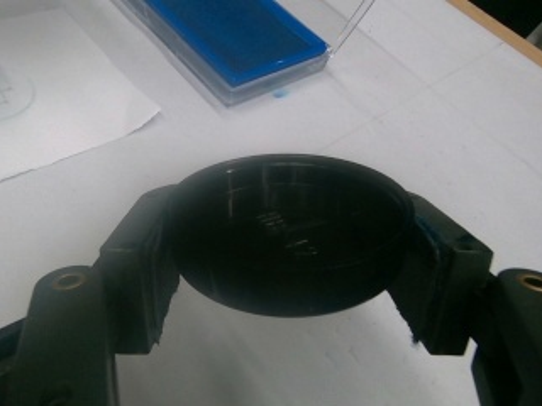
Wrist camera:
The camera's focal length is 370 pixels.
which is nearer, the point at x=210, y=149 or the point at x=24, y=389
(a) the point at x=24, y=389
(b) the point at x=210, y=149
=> a
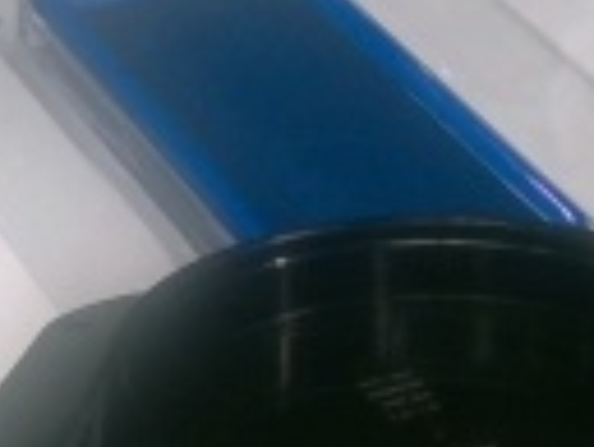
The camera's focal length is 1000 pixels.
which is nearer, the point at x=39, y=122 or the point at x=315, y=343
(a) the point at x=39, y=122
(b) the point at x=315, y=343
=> b
